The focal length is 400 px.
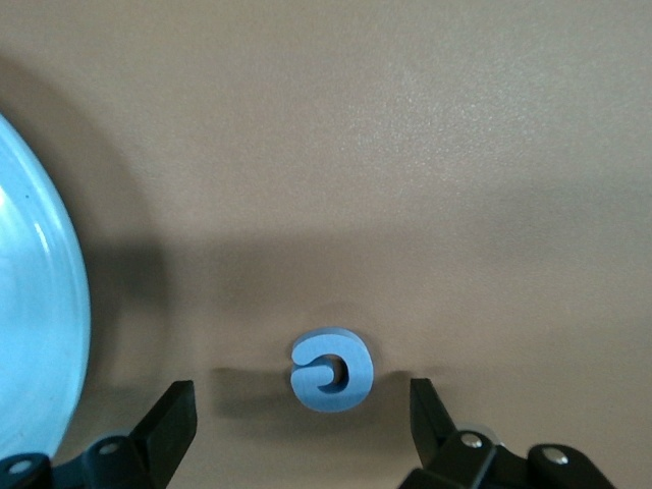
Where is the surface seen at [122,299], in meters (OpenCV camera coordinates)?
(-0.080, 0.021, 0.153)

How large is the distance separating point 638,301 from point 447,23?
0.12 metres

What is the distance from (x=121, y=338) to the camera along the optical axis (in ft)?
0.51

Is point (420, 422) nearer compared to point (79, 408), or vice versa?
point (420, 422)

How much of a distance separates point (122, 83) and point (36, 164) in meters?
0.04

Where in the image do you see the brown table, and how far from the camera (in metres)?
(408,153), 0.144 metres

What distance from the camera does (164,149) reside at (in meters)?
0.15

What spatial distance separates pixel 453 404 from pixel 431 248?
0.06 metres

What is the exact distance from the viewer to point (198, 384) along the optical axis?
0.16 metres

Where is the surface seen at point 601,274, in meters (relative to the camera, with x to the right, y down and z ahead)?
(0.103, 0.011, 0.147)

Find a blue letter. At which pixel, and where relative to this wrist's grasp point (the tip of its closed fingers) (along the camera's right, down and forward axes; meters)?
(333, 370), offset (0.013, -0.012, -0.013)

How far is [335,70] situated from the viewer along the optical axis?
5.54 inches

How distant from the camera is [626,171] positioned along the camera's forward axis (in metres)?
0.14

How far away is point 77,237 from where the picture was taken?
151 millimetres

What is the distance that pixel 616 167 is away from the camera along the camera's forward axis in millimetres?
143

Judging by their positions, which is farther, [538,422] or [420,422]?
[538,422]

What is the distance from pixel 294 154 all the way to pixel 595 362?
14.0 centimetres

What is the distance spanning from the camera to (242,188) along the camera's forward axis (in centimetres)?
14.7

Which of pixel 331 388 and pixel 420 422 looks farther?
pixel 331 388

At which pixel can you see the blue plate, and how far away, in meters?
(36, 326), 0.147 meters
